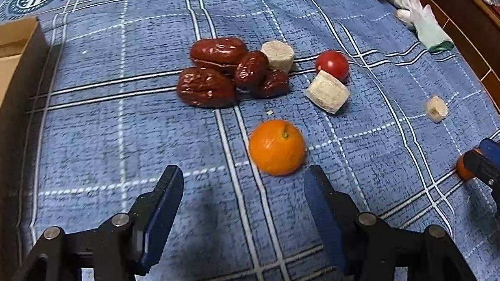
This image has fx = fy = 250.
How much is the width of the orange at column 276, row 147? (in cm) 3.4 cm.
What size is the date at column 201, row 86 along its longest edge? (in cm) 4.1 cm.
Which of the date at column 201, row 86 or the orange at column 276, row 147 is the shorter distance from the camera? The orange.
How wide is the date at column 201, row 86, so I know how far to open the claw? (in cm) 2.8 cm.
